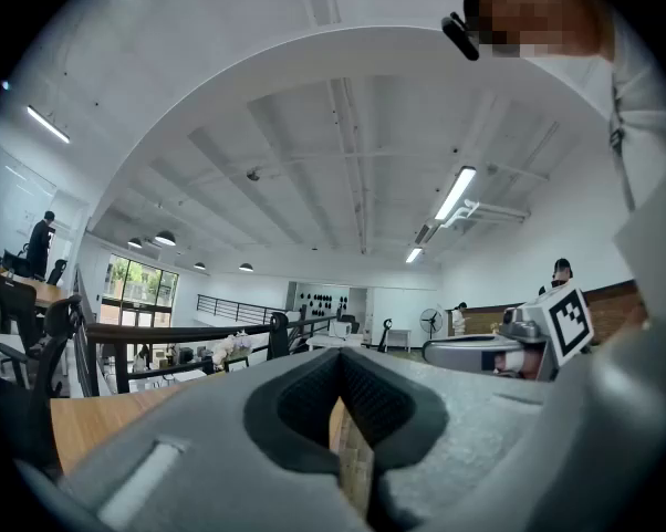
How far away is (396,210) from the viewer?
3.58m

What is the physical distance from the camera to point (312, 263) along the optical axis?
20.583 ft

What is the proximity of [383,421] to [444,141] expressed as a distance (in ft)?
9.57

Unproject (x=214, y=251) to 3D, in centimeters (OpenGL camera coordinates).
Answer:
(-513.8, 63.6, -638.9)

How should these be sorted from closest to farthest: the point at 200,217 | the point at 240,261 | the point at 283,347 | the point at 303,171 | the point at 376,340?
the point at 283,347 → the point at 303,171 → the point at 200,217 → the point at 376,340 → the point at 240,261

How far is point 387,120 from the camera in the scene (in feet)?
5.56

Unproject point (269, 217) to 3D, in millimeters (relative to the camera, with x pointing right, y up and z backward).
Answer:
(-1754, 1344, -4375)

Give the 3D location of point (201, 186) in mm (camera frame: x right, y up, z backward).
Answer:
(-3133, 1908, -3207)

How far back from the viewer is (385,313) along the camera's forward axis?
5.74 m

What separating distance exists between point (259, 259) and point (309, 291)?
2.40 metres

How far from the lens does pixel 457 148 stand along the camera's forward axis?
70.18 inches

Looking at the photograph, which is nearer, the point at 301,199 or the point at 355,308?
the point at 301,199

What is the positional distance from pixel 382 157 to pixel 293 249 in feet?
15.98

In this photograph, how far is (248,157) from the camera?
2601 mm

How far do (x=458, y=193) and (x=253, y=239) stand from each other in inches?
232.97

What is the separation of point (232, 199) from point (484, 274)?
22.346 feet

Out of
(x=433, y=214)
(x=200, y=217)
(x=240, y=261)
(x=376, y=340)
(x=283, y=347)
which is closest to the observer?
(x=283, y=347)

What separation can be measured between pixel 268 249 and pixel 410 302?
230.60 inches

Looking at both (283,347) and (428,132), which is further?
(428,132)

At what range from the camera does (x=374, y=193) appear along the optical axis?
312.2 cm

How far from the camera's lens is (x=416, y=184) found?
266.4 centimetres

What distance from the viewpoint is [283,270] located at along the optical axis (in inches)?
245.77

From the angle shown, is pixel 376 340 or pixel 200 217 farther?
pixel 376 340
